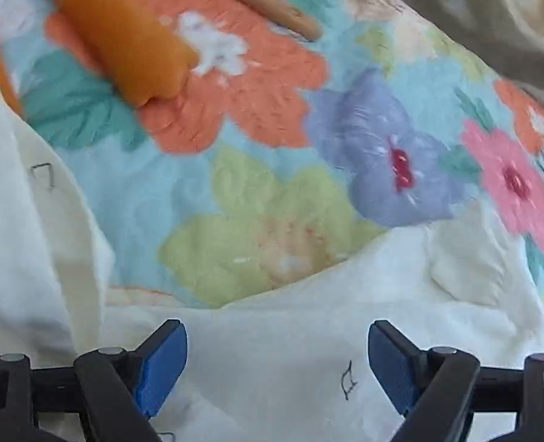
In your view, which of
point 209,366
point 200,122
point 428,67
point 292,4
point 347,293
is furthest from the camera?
point 428,67

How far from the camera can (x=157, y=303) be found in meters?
0.181

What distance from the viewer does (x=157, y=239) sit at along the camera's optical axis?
194mm

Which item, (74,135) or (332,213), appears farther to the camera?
(332,213)

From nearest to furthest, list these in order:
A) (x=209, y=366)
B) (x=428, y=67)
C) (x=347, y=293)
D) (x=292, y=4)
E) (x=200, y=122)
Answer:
(x=209, y=366), (x=347, y=293), (x=200, y=122), (x=292, y=4), (x=428, y=67)

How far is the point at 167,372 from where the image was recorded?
11.6cm

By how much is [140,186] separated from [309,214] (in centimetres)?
9.2

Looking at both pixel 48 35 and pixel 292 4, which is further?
pixel 292 4

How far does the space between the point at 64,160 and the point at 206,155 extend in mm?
73

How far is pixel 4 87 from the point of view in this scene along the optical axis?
15.9 cm

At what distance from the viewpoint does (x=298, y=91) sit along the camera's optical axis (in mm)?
291

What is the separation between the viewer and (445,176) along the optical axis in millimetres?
351

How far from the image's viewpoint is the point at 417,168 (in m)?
0.334

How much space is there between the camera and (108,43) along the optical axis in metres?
0.209

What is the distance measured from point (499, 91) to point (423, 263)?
0.417 meters

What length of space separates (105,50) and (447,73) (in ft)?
1.260

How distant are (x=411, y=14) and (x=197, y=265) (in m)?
0.412

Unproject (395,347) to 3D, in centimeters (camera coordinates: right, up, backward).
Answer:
(3.4, -3.5, -11.8)

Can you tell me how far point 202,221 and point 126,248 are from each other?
0.041 m

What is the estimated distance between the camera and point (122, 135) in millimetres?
207

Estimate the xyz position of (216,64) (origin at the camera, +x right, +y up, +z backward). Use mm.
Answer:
(-33, 94, -259)

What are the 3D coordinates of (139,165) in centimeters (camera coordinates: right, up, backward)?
(-6.2, 2.6, -20.5)

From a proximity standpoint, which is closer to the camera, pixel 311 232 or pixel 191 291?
pixel 191 291
